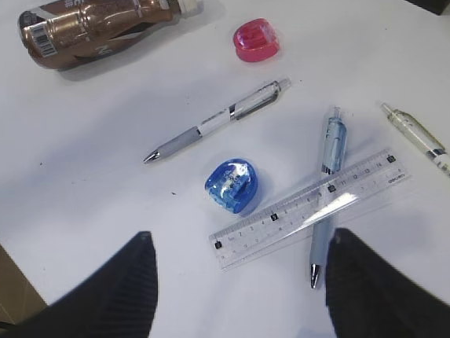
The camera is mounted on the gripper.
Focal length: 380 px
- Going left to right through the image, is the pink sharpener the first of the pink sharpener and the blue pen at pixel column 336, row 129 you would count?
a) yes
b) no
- a
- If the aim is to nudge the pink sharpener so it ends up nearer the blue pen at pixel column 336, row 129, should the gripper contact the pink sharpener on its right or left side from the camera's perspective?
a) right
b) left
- b
